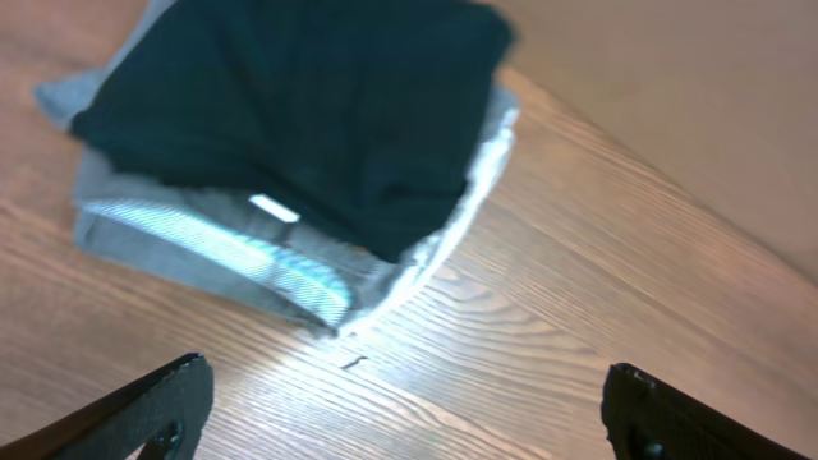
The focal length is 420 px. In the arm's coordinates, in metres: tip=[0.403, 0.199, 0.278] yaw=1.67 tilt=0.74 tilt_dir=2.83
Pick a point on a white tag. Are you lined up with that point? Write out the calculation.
White tag: pixel (285, 215)
Spot straight below the gripper: (294, 334)
Offset right in the image ≈ -0.021 m
Offset up in the image ≈ 0.073 m
Image right, in the arm's axes = (cos(yaw), sin(yaw)) = (cos(1.67), sin(1.67)) = (-0.099, 0.995)
Image up, in the arm's axes = (-sin(yaw), cos(yaw)) = (-0.995, -0.099)
Move = offset right * image right + offset up * image up = -0.021 * (-0.099, 0.995) + 0.073 * (-0.995, -0.099) = (-0.071, -0.028) m
Goal = tip + move = (0.403, 0.199) + (-0.071, -0.028) = (0.332, 0.171) m
Length of the move = sqrt((-0.071)^2 + (-0.028)^2) = 0.076 m
Lined up (within 0.02 m)? 0.076 >= 0.02, so no
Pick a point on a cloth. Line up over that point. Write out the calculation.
Cloth: pixel (180, 231)
Spot straight below the gripper: (294, 334)
Offset right in the image ≈ -0.085 m
Offset up in the image ≈ 0.069 m
Image right, in the arm's axes = (cos(yaw), sin(yaw)) = (cos(1.67), sin(1.67)) = (-0.099, 0.995)
Image up, in the arm's axes = (-sin(yaw), cos(yaw)) = (-0.995, -0.099)
Move = offset right * image right + offset up * image up = -0.085 * (-0.099, 0.995) + 0.069 * (-0.995, -0.099) = (-0.060, -0.091) m
Goal = tip + move = (0.403, 0.199) + (-0.060, -0.091) = (0.343, 0.108) m
Length of the move = sqrt((-0.060)^2 + (-0.091)^2) = 0.109 m
Lined up to begin with (within 0.02 m)? 0.109 >= 0.02, so no
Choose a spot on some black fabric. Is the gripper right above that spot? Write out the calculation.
Black fabric: pixel (308, 101)
Spot straight below the gripper: (294, 334)
Offset right in the image ≈ -0.014 m, ignoring height (the point only appears right of the landing spot because of the viewpoint)
Offset up in the image ≈ 0.141 m
Image right, in the arm's axes = (cos(yaw), sin(yaw)) = (cos(1.67), sin(1.67)) = (-0.099, 0.995)
Image up, in the arm's axes = (-sin(yaw), cos(yaw)) = (-0.995, -0.099)
Move = offset right * image right + offset up * image up = -0.014 * (-0.099, 0.995) + 0.141 * (-0.995, -0.099) = (-0.139, -0.028) m
Goal = tip + move = (0.403, 0.199) + (-0.139, -0.028) = (0.264, 0.171) m
Length of the move = sqrt((-0.139)^2 + (-0.028)^2) = 0.142 m
Lined up (within 0.02 m)? 0.142 >= 0.02, so no
